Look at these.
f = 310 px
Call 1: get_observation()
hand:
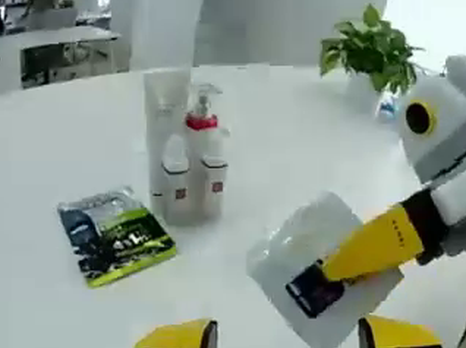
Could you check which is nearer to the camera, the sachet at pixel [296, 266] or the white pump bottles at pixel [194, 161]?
The sachet
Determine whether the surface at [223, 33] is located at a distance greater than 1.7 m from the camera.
Yes
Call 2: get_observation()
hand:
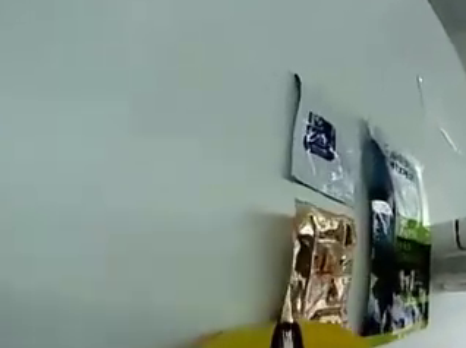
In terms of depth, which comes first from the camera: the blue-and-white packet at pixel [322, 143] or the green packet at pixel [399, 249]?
The blue-and-white packet
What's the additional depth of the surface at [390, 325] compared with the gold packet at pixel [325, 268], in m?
~0.041 m
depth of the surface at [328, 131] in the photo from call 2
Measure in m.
~0.168 m
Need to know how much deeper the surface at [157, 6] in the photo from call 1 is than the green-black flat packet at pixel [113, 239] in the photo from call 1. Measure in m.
~2.059 m
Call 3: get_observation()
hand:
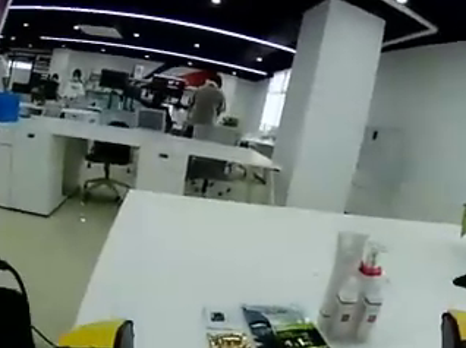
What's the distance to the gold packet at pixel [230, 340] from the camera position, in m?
~0.422 m
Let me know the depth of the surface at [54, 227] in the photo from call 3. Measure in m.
~2.204 m
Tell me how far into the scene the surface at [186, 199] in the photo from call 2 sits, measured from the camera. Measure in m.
~0.107 m
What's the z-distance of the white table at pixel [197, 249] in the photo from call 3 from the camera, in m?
~0.729 m
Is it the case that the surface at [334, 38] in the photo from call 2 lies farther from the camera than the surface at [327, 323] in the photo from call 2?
Yes
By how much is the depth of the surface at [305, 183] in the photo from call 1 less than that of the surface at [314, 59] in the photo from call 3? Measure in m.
2.283 m
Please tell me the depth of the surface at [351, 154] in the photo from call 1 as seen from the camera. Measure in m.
~0.663 m
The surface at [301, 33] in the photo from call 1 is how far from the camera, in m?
~2.685 m
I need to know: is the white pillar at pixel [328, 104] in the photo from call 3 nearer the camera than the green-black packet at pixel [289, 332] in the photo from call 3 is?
No
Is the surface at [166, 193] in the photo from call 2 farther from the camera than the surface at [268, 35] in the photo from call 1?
No
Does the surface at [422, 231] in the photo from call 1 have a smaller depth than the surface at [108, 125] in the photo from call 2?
No
